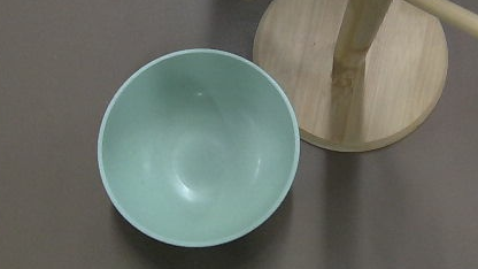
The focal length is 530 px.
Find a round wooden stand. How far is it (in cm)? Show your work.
Pixel: (367, 114)
Opposite edges: (265, 12), (427, 114)
Size in pixels = sqrt((427 - 265)^2 + (114 - 12)^2) = 191 px
Real size: about 14.8 cm
Depth = focal length * real size / size in pixels = 530 * 14.8 / 191 = 41.1 cm
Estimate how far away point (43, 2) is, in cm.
43.7
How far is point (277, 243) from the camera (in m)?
0.393
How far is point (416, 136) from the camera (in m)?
0.405
